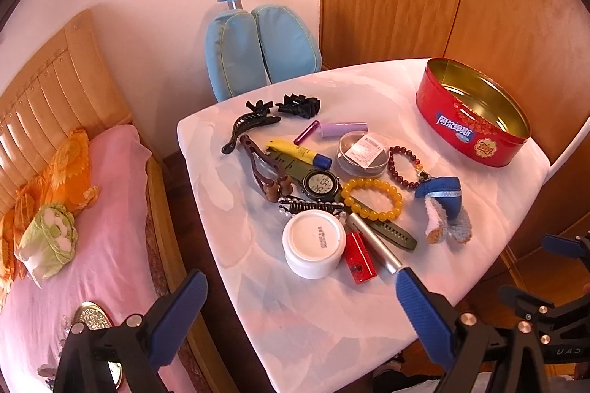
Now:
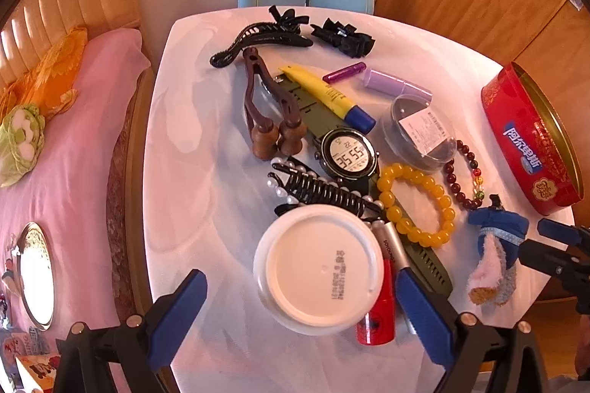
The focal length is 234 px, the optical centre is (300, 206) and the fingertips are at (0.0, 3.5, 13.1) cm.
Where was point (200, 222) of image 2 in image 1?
[248, 244]
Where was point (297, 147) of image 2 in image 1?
[290, 189]
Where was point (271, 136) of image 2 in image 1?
[274, 187]
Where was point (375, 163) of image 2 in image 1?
[337, 184]
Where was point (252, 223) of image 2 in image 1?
[277, 236]
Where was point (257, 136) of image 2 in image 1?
[267, 189]
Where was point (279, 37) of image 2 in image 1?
[258, 121]
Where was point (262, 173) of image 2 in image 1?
[275, 209]
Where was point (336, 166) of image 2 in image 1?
[314, 193]
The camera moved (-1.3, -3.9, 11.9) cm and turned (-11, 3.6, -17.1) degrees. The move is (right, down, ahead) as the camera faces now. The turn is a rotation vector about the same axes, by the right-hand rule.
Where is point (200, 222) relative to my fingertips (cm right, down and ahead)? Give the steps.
Same point in image 1: (248, 244)
Lens distortion: small
Without the rotation = (248, 244) rotated by (11, -3.6, 17.1) degrees = (231, 180)
Disparity in y = 180 - 222 = -42 px
Pixels from centre = 180 - 206 = -26 px
Depth = (focal length * move down - pixels from centre * move ahead) / disparity = (234 * (-3.9) - (-26) * 11.9) / (-42) = (-912.6 - (-309.4)) / (-42) = -603.2 / (-42) = 14.4 cm
Right of the camera: about -6.6 cm
Down from the camera: about 1.0 cm
From the fingertips = (right, down, depth) - fingertips = (-6.6, 1.0, 14.4) - (0.0, 3.5, 13.1) = (-6.6, -2.5, 1.3) cm
Would closing now pinch that exact spot? no
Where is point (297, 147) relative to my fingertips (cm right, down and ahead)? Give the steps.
Same point in image 1: (290, 189)
Lens distortion: small
Without the rotation = (290, 189) rotated by (11, -3.6, 17.1) degrees = (287, 139)
Disparity in x = 287 - 297 = -10 px
Pixels from centre = 287 - 300 = -13 px
Depth = (focal length * move right - pixels from centre * move ahead) / disparity = (234 * (-1.3) - (-13) * 11.9) / (-10) = (-304.2 - (-154.7)) / (-10) = -149.5 / (-10) = 14.9 cm
Right of the camera = (x - centre x) * depth / focal length = (297 - 300) * 14.9 / 234 = -0.2 cm
Down from the camera = (y - centre y) * depth / focal length = (147 - 206) * 14.9 / 234 = -3.8 cm
From the fingertips = (right, down, depth) - fingertips = (-0.2, -3.8, 14.9) - (0.0, 3.5, 13.1) = (-0.2, -7.3, 1.8) cm
Would closing now pinch that exact spot? no
